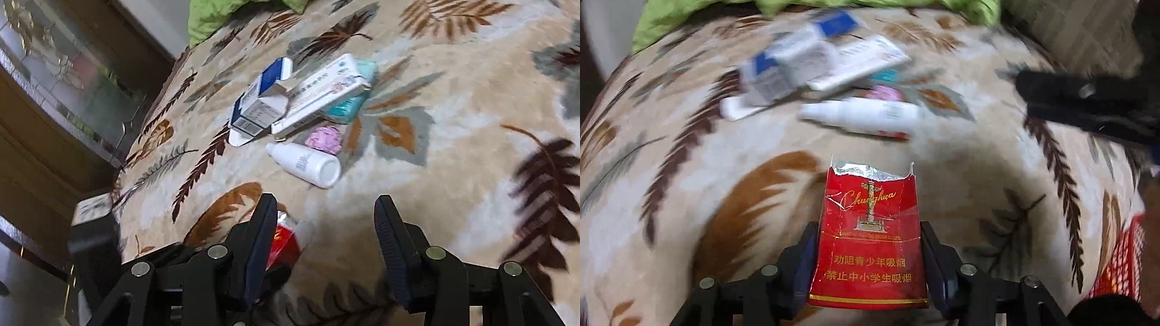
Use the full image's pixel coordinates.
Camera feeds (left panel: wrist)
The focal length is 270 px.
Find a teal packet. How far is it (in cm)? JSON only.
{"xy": [355, 99], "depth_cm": 26.6}
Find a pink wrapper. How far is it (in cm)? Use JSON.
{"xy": [324, 140], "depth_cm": 24.5}
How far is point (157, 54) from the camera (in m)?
1.013
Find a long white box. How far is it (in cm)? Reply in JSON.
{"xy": [324, 90], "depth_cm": 27.2}
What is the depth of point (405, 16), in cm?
33.7
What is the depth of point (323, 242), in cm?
20.1
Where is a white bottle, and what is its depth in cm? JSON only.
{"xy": [305, 162], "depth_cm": 23.1}
